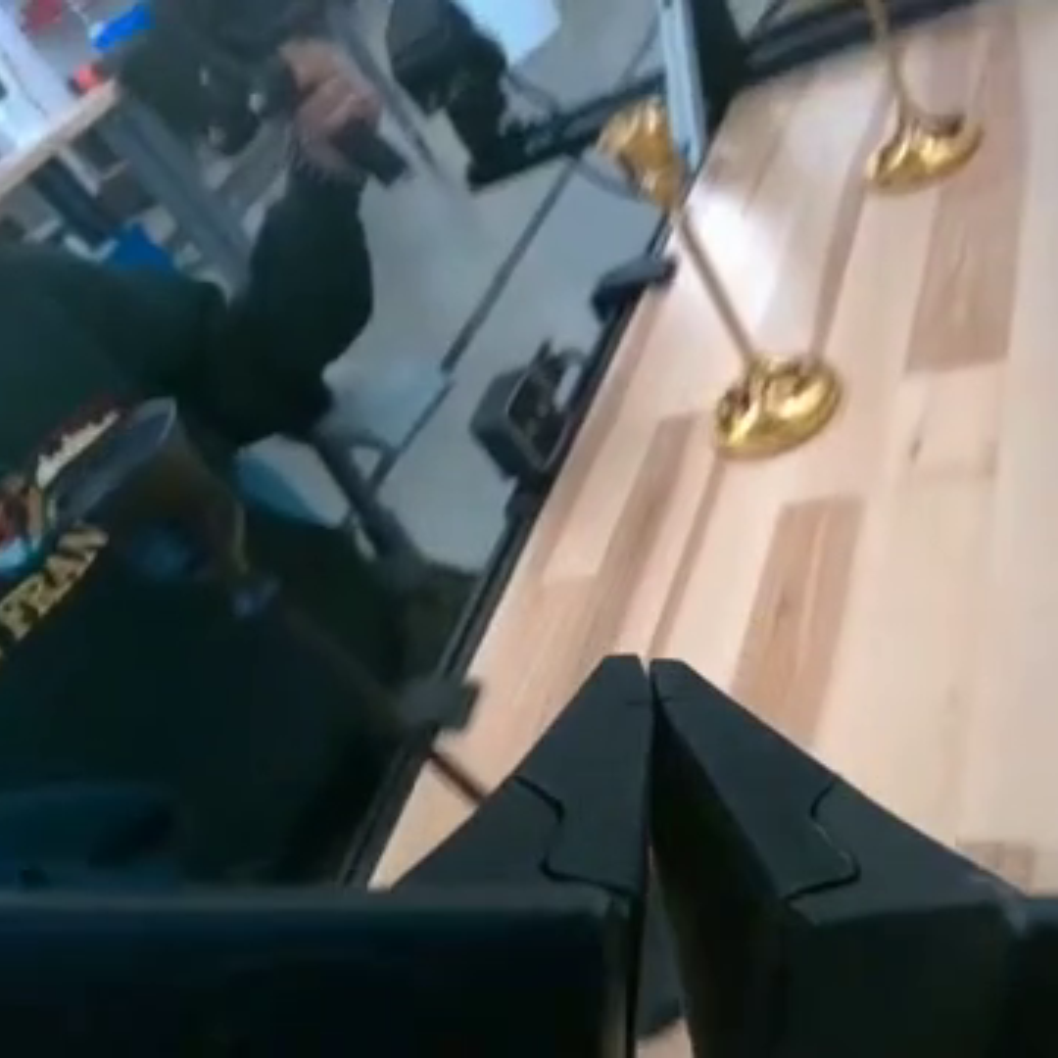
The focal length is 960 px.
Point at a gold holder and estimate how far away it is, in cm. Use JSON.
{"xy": [774, 409], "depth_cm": 45.5}
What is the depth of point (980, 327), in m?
0.432
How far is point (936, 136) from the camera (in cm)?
54.6
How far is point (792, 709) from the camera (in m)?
0.345
